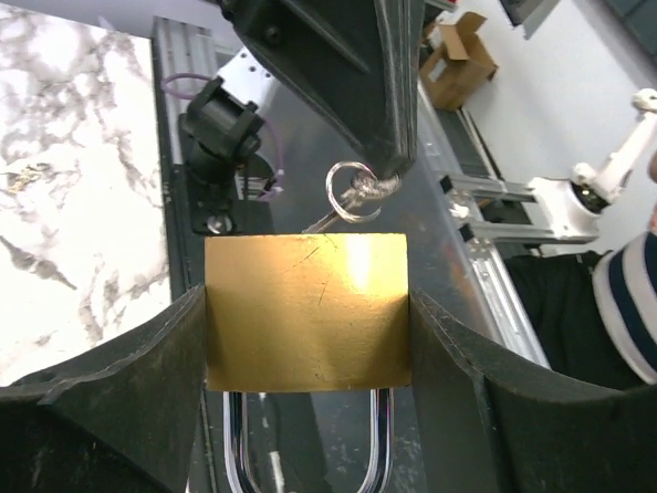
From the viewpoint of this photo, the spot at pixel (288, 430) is 48.8 centimetres away.
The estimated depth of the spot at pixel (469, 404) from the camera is 8.1 centimetres.
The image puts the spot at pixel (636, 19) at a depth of 196.5 centimetres.
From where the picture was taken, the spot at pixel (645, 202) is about 187.0 centimetres away.
